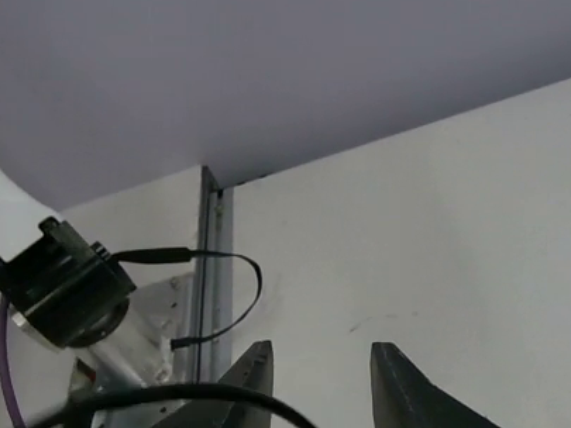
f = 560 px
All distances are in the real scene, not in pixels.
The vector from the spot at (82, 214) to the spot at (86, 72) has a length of 19cm.
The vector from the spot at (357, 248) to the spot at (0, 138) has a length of 45cm.
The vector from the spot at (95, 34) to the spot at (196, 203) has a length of 21cm.
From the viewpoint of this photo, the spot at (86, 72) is 64cm away.
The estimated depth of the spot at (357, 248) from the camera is 54cm.
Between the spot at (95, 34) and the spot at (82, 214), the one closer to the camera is the spot at (95, 34).
